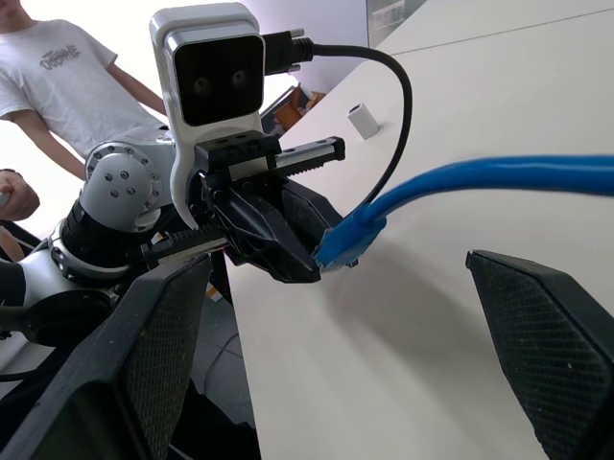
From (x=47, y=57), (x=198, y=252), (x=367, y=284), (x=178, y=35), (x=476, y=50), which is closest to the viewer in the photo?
(x=178, y=35)

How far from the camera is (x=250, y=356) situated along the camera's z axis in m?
0.285

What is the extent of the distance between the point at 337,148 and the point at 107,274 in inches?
8.28

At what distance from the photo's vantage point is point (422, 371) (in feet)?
0.630

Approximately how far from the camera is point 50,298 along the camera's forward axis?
284mm

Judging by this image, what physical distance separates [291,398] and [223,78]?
0.186 metres

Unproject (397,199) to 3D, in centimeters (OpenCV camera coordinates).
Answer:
(2.2, -0.8, 8.9)

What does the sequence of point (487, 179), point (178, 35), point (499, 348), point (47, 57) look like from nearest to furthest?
point (487, 179) → point (499, 348) → point (178, 35) → point (47, 57)

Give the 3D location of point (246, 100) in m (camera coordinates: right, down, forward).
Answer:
(-0.028, -0.063, 0.178)

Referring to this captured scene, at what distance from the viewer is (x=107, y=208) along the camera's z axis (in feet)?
0.841

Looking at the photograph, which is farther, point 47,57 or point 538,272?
point 47,57

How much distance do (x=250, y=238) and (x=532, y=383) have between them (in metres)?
0.098

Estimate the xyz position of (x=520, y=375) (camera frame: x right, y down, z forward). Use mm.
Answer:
(45, 30, 79)

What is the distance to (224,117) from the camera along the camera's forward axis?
0.179 metres

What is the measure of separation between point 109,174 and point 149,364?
0.215 metres

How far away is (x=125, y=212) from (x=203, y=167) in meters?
0.114

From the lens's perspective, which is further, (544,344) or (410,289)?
(410,289)

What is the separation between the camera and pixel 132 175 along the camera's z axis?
246 millimetres

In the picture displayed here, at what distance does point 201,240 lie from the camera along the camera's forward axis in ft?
0.633

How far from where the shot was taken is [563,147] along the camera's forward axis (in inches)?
9.40

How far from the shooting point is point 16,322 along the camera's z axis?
0.910ft

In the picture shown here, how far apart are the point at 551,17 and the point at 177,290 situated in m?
0.453

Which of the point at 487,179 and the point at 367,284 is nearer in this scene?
the point at 487,179
